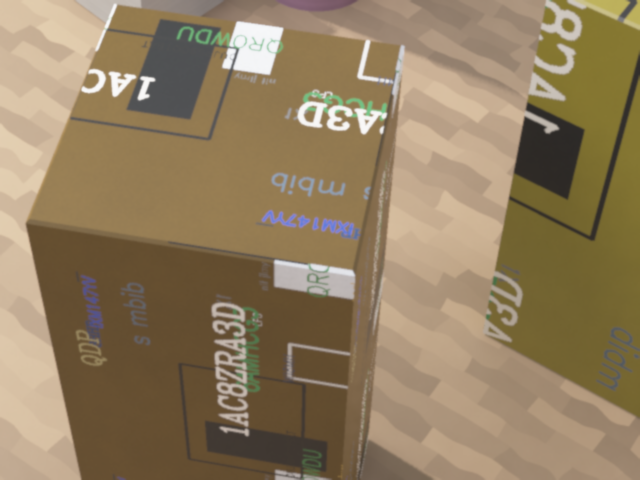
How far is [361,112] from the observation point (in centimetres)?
34.1

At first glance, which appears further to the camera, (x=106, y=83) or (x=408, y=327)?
(x=408, y=327)

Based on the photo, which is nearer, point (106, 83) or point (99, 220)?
point (99, 220)

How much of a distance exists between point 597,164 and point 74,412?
17.4 centimetres

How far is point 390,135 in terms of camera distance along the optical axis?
14.04 inches

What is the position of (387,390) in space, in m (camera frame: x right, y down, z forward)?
(0.024, 0.054, 0.516)

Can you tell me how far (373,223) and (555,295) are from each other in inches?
6.43

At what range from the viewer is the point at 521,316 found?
1.677 feet

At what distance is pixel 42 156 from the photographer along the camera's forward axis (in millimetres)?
583

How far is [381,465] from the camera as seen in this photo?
497 millimetres

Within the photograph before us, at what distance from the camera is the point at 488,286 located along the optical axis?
1.793ft

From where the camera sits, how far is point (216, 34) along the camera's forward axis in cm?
35.7

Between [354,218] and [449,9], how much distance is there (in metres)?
0.341

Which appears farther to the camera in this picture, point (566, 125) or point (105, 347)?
point (566, 125)

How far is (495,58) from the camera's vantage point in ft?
2.048

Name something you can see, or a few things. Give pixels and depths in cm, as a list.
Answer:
- box [219,249]: 31.4 cm

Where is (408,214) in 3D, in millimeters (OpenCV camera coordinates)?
(35, -10, 568)

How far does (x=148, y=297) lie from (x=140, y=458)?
0.251ft
